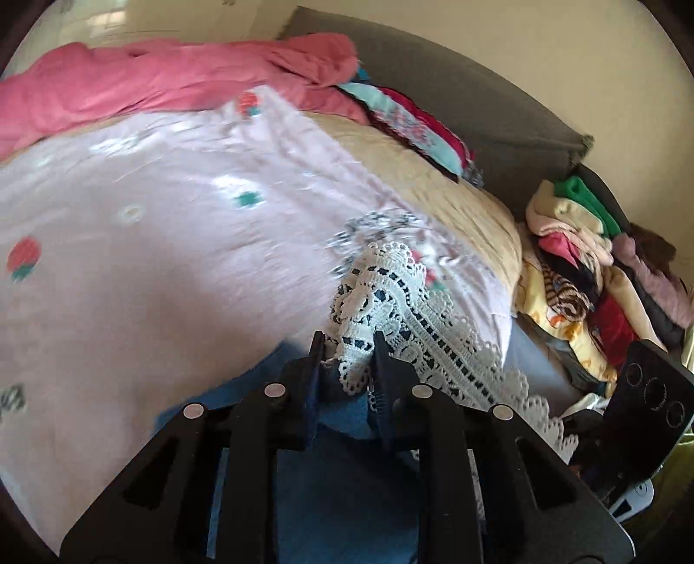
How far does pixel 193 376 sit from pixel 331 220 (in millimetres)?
251

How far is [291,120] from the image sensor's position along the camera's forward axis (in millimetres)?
437

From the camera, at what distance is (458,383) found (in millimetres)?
115

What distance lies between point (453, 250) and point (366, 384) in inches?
15.32

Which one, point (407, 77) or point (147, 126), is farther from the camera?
point (407, 77)

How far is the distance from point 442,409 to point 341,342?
46mm

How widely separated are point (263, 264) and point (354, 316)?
18.1 cm

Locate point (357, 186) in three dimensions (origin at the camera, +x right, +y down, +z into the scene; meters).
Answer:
(0.019, -0.161, 0.460)

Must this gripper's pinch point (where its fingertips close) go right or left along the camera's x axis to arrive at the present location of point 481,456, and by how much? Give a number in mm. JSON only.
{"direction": "right", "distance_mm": 39}

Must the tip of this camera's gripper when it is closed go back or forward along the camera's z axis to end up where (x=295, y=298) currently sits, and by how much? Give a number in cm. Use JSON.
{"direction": "forward", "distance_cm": 11.8}

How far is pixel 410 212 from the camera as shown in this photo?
0.471 m

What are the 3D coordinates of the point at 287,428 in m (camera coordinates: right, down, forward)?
(-0.017, 0.042, 0.065)

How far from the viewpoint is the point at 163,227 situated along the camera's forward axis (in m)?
0.229

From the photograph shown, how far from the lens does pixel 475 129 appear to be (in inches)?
42.95

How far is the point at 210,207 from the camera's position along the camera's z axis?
0.279m

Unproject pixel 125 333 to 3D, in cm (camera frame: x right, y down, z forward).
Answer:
(-16.9, 4.4, 14.9)

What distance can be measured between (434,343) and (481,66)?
1587 millimetres

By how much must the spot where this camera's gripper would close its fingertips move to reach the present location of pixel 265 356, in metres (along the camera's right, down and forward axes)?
(-0.063, 0.027, 0.065)

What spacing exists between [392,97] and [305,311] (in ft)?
3.566

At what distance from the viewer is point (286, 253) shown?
28.4 cm

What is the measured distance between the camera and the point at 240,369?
0.179m

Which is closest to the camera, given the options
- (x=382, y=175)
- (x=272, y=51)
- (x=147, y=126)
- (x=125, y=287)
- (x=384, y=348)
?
(x=384, y=348)

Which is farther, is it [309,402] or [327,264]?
[327,264]

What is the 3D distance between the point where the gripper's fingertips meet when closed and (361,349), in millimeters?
30

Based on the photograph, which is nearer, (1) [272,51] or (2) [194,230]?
(2) [194,230]

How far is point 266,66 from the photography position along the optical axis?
696 millimetres

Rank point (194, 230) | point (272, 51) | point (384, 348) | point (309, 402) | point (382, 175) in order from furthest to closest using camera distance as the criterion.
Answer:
point (272, 51) → point (382, 175) → point (194, 230) → point (384, 348) → point (309, 402)
